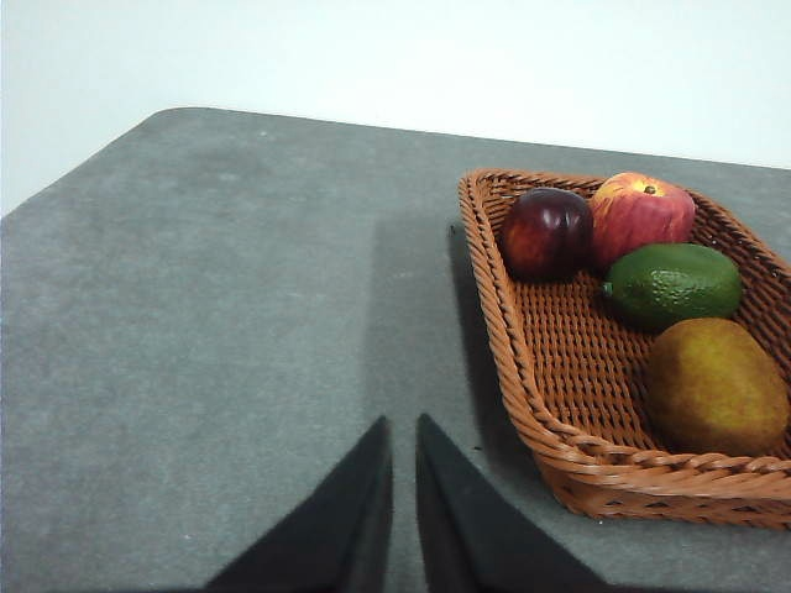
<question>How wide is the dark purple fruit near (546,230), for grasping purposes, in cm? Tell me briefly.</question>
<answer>Looks like 6.2 centimeters.</answer>
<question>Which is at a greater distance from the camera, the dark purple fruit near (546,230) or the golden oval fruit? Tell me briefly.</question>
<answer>The dark purple fruit, it's more distant.</answer>
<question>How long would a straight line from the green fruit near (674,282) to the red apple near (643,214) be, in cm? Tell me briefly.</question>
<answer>They're about 6.1 centimeters apart.</answer>
